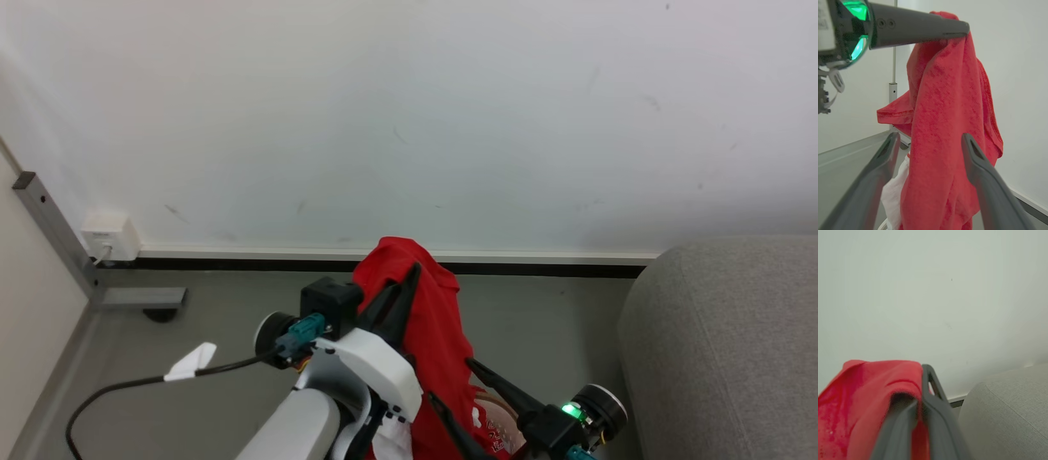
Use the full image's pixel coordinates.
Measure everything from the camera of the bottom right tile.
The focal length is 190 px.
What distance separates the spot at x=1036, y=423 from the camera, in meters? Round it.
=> Approx. 0.48 m
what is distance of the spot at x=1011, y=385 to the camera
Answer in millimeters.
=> Approx. 594 mm
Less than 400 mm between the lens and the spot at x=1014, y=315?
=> No
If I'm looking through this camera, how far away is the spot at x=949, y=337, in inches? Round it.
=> Approx. 31 in
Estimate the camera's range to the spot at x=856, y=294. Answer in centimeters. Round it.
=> Approx. 55 cm
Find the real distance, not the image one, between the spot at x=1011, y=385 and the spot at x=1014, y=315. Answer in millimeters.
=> Approx. 433 mm
